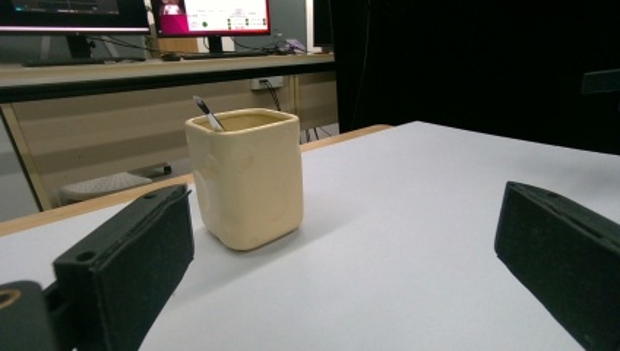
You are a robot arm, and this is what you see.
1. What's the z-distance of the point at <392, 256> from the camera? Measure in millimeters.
269 mm.
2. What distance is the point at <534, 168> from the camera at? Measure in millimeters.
437 mm.
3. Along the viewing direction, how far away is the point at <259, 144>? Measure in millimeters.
247 mm.
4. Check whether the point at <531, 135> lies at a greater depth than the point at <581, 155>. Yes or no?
Yes.
